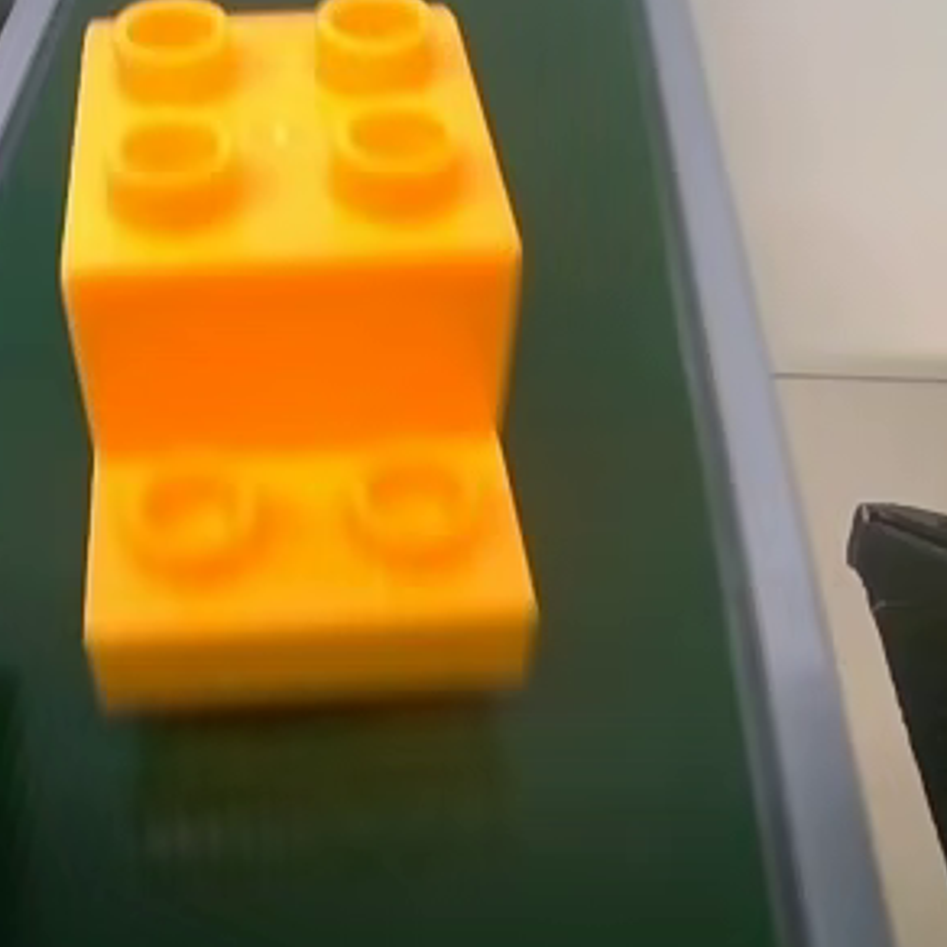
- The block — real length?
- Approx. 5.6 cm.
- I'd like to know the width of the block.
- Approx. 3.2 cm.
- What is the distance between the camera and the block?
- Approx. 9.2 cm.
